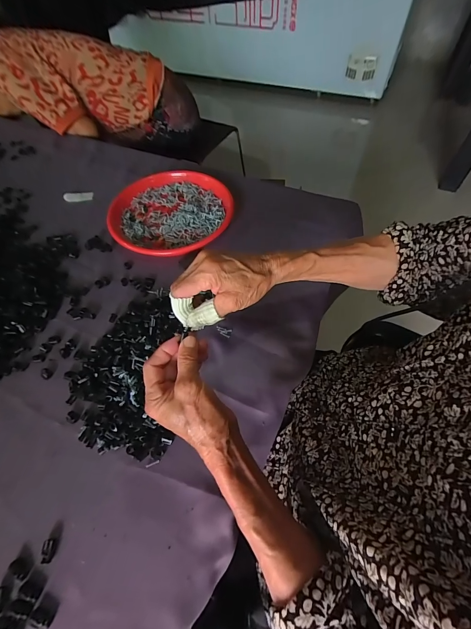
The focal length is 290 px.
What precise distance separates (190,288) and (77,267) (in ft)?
1.165

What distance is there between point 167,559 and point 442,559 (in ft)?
0.861

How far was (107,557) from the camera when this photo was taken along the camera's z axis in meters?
0.309

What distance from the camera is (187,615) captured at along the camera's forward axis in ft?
0.928

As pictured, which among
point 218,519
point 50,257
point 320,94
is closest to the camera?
point 218,519

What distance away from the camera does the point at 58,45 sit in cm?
72.7

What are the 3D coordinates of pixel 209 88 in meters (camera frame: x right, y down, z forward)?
(-0.183, -1.582, 2.046)

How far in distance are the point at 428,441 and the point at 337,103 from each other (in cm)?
223.4

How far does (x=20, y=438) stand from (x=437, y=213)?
2.389 meters

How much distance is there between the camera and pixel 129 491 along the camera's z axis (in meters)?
0.340

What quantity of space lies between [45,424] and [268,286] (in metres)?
0.344

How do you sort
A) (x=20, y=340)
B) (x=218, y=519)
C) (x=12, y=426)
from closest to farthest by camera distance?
(x=218, y=519), (x=12, y=426), (x=20, y=340)

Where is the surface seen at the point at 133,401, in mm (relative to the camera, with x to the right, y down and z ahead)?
(-132, 113, 379)

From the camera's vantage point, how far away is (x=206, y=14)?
1.581m

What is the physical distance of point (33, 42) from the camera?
2.347 feet

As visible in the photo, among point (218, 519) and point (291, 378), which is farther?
point (291, 378)

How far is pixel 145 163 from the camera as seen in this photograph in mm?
698

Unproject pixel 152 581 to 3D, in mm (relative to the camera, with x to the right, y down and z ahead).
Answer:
(-84, 270, 296)

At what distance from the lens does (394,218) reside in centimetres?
204.5

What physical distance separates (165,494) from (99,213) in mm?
529

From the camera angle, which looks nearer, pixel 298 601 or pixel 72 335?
pixel 298 601

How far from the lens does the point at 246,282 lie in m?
0.283

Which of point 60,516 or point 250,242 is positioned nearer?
point 60,516
